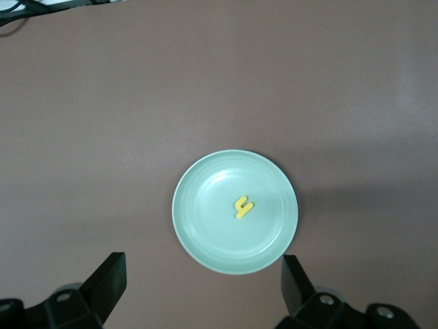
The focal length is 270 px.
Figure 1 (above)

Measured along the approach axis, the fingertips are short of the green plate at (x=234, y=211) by 0.270 metres.
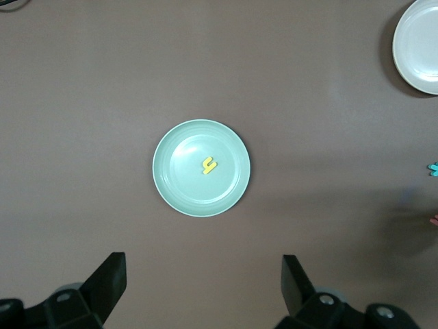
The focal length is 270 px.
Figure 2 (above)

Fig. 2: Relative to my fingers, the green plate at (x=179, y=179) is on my left.
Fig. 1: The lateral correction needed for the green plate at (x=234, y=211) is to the right.
